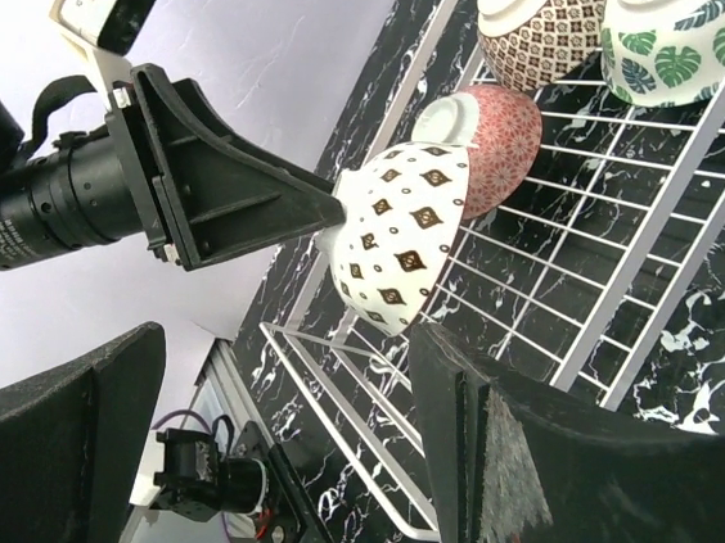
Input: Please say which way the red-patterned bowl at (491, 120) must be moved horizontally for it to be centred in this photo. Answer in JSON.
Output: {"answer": "left"}
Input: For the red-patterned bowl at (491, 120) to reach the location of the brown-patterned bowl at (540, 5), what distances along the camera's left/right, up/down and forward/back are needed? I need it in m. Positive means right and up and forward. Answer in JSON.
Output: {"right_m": 0.03, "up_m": 0.08, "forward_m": -0.01}
